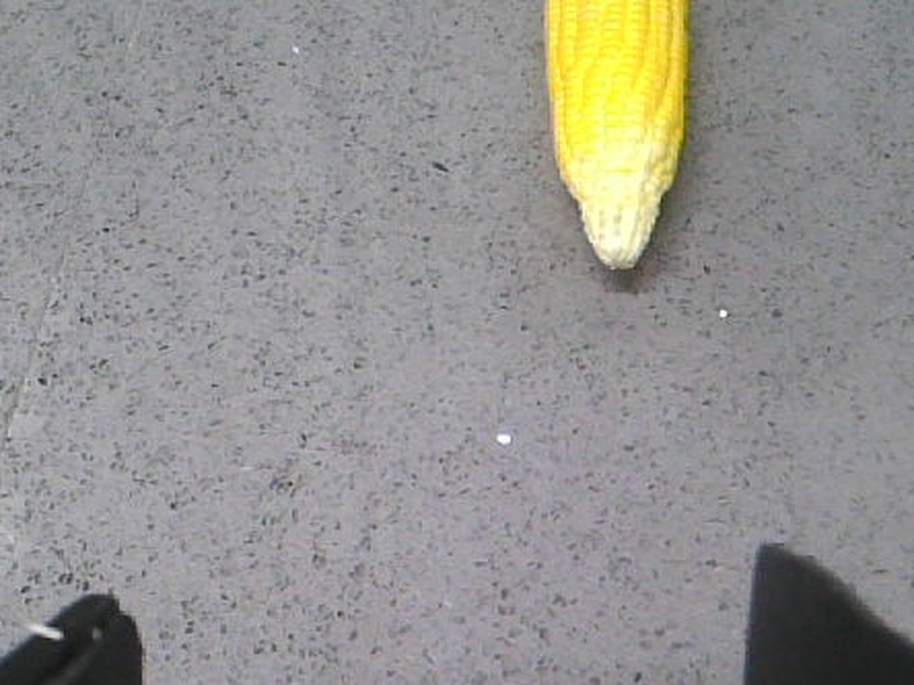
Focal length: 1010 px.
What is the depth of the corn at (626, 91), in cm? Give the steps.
Physical size ~ 4.4 cm
Edges: (550, 91), (684, 91)
Size in pixels = 684 - 550 = 134 px
Distance = focal length * physical size / size in pixels = 1010 * 4.4 / 134 = 33.2 cm
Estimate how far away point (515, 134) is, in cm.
37.2
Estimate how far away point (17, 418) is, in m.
0.31
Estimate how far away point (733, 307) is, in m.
0.33
